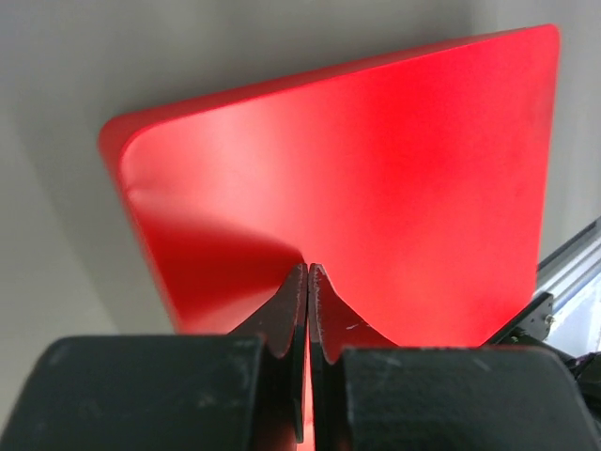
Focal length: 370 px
Give me the depth of pixel (x=413, y=57).

about 15cm

Taking 30cm as the threshold, is pixel (x=463, y=85) beyond it from the camera?

no

What distance separates pixel (x=146, y=32) from the camera?

about 15cm

depth from camera for pixel (x=51, y=256)

about 16cm

